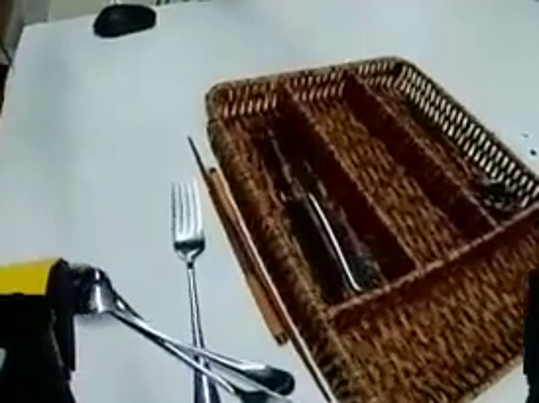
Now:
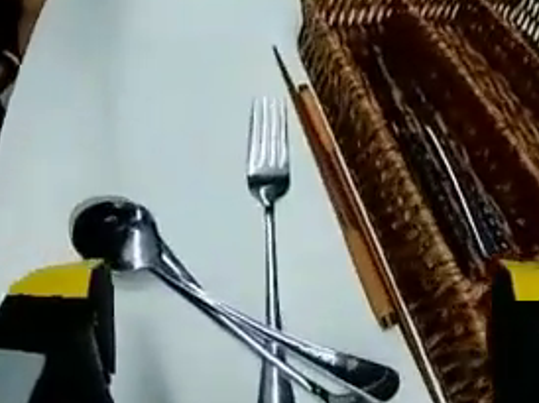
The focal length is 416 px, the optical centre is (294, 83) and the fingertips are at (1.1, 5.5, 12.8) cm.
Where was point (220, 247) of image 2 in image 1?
[156, 292]
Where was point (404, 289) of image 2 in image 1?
[292, 315]
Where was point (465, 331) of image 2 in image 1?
[324, 339]
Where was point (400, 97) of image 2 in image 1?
[289, 171]
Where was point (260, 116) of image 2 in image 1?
[180, 197]
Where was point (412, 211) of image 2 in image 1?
[290, 259]
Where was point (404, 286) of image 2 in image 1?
[292, 312]
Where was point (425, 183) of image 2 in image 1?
[310, 236]
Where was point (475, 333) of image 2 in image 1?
[330, 339]
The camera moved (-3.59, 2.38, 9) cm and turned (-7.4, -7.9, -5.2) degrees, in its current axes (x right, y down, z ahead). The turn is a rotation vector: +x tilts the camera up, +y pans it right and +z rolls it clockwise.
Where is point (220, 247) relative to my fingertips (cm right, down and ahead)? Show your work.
Match in image 1: (156, 292)
Lens distortion: too large to triangulate
Estimated depth ≈ 21.9 cm
Right of the camera ≈ -4.1 cm
Down from the camera ≈ 9.3 cm
From the fingertips = (right, down, depth) − fingertips = (-4.1, 9.3, 21.9) − (1.1, 5.5, 12.8) = (-5.2, 3.8, 9.1) cm
Is that point where the fingertips would close? no
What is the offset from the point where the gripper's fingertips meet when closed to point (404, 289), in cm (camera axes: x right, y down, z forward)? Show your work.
Match in image 1: (292, 315)
Lens distortion: too large to triangulate
Estimated depth ≈ 19.3 cm
Right of the camera ≈ 5.7 cm
Down from the camera ≈ 10.9 cm
From the fingertips = (right, down, depth) − fingertips = (5.7, 10.9, 19.3) − (1.1, 5.5, 12.8) = (4.6, 5.4, 6.5) cm
Is that point where the fingertips would close? no
